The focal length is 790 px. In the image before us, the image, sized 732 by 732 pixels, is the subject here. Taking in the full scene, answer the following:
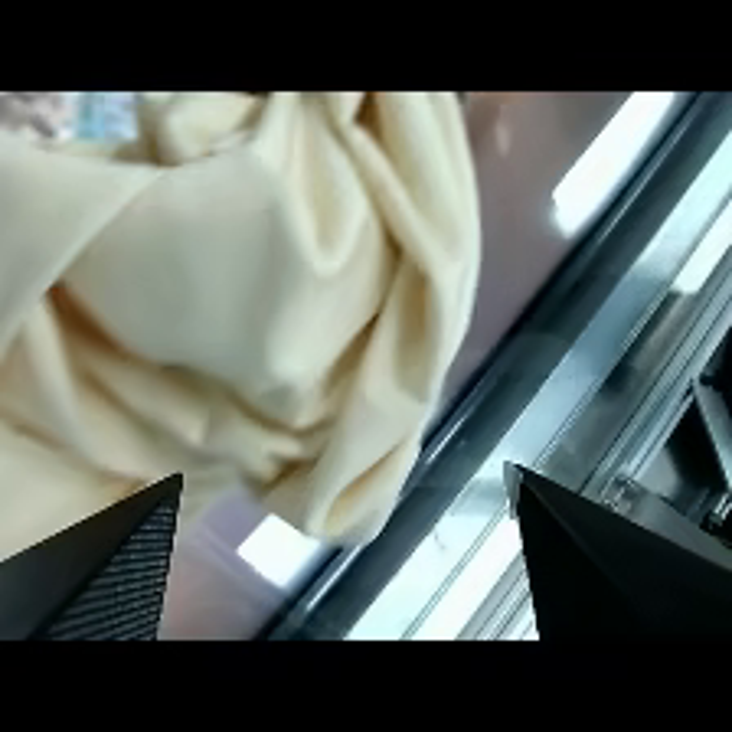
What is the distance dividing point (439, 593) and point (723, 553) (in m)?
0.166

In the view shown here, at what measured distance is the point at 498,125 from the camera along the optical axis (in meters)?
0.412

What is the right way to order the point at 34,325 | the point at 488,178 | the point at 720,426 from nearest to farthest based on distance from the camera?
the point at 34,325
the point at 488,178
the point at 720,426

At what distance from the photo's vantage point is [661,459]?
54.7 cm

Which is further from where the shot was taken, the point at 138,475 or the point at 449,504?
the point at 449,504

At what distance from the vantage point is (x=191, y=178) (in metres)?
0.287

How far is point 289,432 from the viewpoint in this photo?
0.337m

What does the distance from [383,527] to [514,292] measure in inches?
6.01

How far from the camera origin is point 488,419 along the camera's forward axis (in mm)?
449

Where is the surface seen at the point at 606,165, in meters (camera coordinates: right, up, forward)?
(0.163, 0.132, 0.483)

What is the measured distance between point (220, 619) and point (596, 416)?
277 mm

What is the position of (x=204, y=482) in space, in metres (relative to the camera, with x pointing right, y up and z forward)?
(-0.058, -0.044, 0.334)

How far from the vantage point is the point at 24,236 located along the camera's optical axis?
0.860 feet

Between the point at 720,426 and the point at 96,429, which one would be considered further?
the point at 720,426

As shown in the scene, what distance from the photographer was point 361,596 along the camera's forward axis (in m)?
0.411

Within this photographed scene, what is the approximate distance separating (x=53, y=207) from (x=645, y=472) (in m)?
0.414

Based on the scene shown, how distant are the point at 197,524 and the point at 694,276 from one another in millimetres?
397

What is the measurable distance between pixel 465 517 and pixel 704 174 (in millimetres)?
291

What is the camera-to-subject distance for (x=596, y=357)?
49.3cm

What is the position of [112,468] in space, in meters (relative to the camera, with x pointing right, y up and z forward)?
(-0.088, -0.035, 0.304)

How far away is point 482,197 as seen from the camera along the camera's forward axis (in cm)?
41.3

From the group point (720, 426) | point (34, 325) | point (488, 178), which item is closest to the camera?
point (34, 325)
